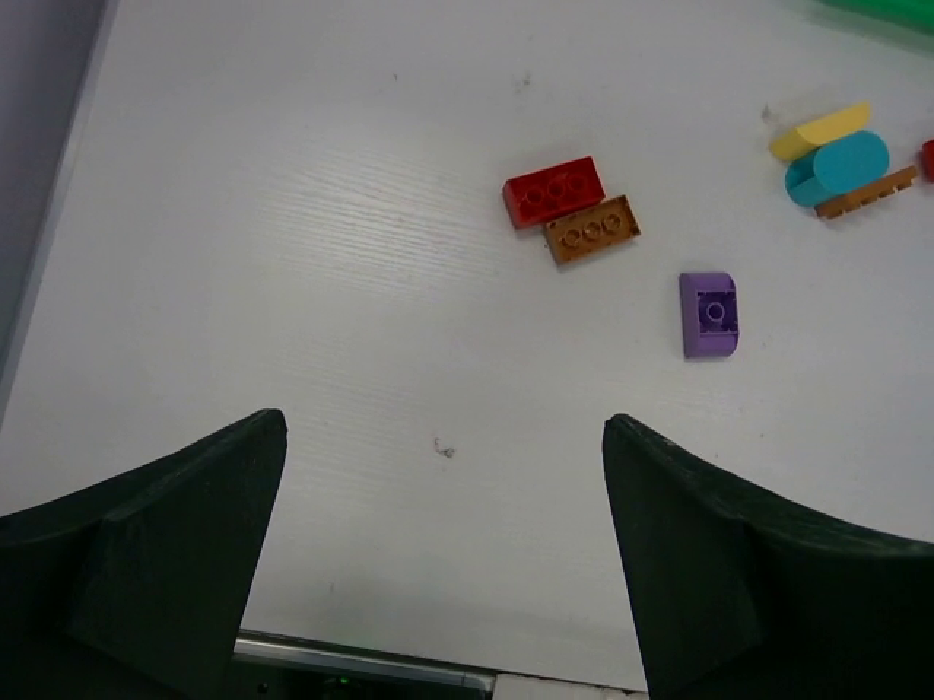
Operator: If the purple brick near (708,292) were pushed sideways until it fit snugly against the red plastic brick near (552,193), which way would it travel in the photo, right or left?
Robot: left
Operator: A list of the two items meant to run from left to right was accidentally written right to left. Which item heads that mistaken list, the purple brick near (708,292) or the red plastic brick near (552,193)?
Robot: the purple brick
